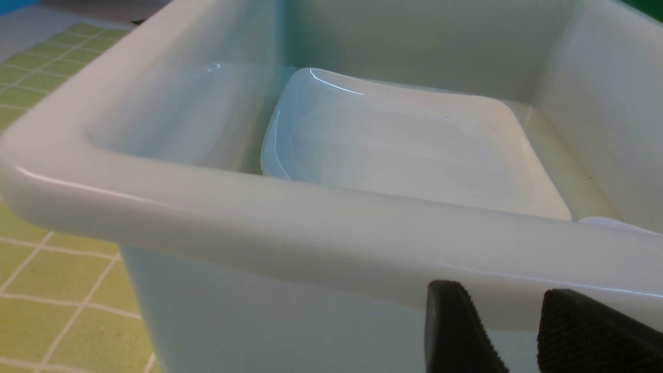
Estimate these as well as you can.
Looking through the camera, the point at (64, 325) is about 26 cm away.
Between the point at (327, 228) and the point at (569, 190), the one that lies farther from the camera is the point at (569, 190).
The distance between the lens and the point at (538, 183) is 39 cm.
